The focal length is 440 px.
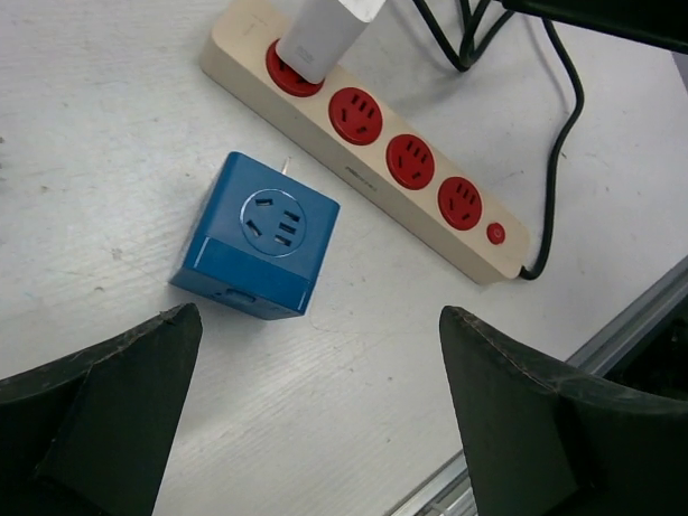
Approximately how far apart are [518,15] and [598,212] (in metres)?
0.20

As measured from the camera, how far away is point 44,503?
0.236 ft

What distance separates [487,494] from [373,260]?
0.641 ft

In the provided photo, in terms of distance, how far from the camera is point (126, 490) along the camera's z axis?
9.8 centimetres

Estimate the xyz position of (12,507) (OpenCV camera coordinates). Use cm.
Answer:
(-5.2, 3.9, 6.7)

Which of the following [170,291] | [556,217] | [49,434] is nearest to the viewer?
[49,434]

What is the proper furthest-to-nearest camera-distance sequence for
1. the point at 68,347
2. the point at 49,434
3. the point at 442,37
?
the point at 442,37
the point at 68,347
the point at 49,434

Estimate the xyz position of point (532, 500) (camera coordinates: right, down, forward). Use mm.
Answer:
(35, 45, 81)

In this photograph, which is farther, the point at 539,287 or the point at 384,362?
the point at 539,287

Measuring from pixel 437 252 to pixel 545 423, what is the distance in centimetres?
24.3

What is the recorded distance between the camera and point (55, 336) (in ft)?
0.66

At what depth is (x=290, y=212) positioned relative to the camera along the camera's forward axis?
205 mm

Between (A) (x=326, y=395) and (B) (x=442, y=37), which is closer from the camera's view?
(A) (x=326, y=395)

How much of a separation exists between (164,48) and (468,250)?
0.735 feet

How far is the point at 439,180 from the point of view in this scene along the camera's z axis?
0.29 meters

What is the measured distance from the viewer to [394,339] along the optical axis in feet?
0.94

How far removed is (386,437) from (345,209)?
14.6 centimetres

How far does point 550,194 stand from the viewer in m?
0.38

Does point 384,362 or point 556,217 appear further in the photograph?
point 556,217

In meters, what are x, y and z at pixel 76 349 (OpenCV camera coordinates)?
(-0.128, 0.044, 0.205)

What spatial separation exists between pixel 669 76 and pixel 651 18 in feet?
1.45

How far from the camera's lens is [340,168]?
0.28 meters

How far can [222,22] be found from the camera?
238 mm
